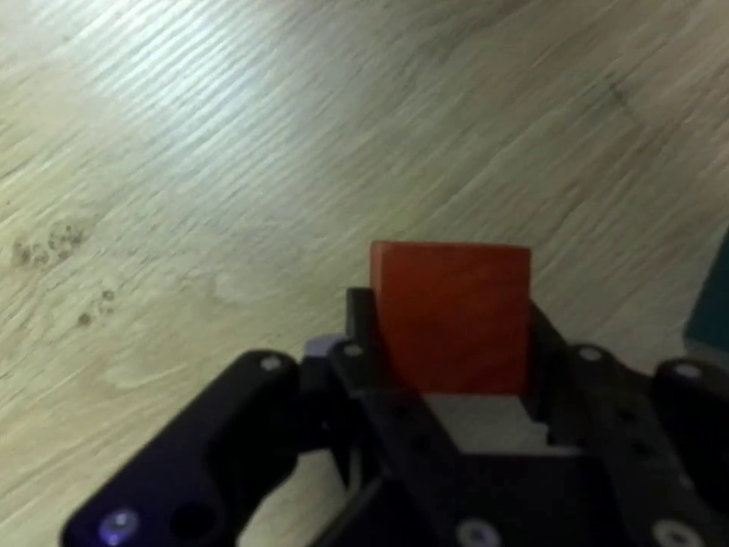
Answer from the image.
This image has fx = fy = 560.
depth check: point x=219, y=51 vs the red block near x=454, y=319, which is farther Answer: Point x=219, y=51.
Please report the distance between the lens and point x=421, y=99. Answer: That's 19.2cm.
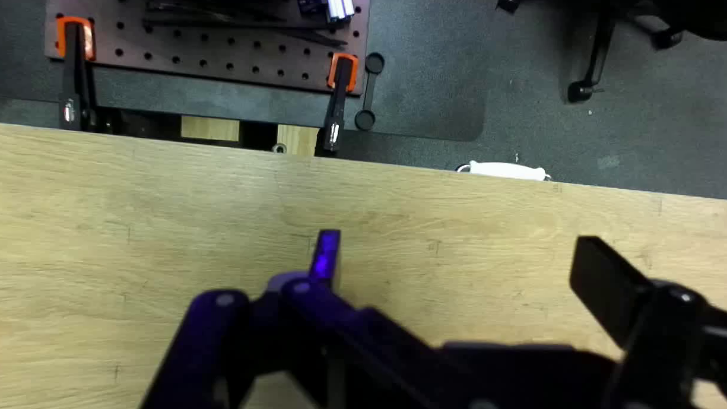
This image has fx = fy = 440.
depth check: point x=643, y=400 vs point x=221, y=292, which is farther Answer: Point x=221, y=292.
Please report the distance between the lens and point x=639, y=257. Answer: That's 48.6cm.
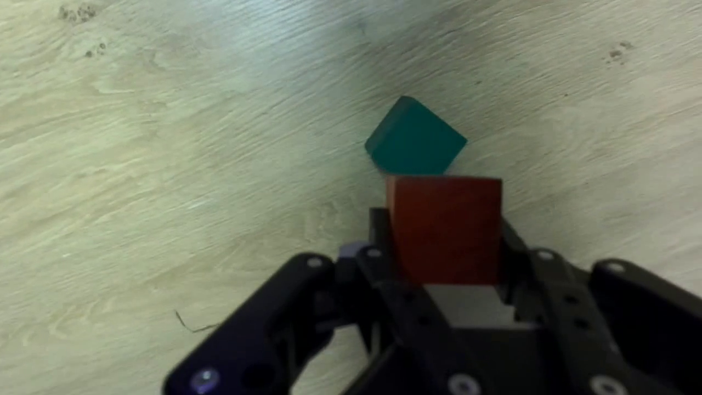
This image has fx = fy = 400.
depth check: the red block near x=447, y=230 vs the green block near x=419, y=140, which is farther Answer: The green block.
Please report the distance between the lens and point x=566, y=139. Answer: That's 33.0cm.
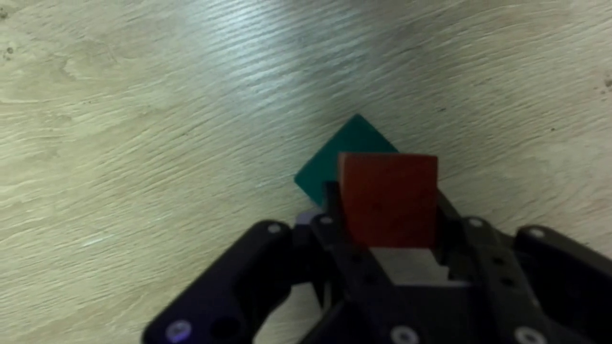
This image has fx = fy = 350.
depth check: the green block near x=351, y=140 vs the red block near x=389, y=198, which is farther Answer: The green block.
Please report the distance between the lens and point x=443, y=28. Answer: That's 22.4cm.
